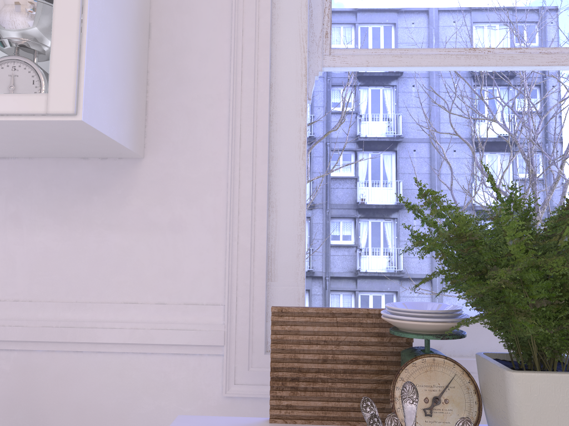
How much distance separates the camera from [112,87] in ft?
3.85

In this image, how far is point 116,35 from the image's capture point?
1193mm

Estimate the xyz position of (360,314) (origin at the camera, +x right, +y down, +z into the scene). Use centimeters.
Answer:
(16, 21, 103)

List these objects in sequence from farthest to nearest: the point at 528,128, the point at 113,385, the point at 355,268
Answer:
the point at 355,268
the point at 528,128
the point at 113,385

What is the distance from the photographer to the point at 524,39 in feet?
5.02

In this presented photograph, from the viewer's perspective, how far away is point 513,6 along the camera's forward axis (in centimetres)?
154

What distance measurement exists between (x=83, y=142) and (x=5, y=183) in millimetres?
370

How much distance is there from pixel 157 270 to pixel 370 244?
11.5 feet

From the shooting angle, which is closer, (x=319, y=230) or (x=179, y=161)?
(x=179, y=161)

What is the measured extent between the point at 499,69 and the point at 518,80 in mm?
3669

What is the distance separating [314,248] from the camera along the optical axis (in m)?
4.68

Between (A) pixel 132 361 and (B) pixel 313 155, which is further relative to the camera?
(B) pixel 313 155

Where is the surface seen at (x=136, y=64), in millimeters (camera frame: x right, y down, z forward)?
(-400, -402, 1331)

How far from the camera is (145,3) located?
4.59 feet

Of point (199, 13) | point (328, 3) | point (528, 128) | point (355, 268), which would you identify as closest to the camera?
point (199, 13)

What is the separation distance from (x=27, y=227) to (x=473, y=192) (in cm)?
412

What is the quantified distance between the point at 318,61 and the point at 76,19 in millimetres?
744

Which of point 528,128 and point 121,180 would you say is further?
point 528,128

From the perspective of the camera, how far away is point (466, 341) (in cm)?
135

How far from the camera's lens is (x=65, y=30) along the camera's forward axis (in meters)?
1.03

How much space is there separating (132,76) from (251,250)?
56 centimetres

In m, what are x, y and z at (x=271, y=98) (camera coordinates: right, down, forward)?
(-0.04, -0.33, 1.44)

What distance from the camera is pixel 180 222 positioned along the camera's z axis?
1.38 meters
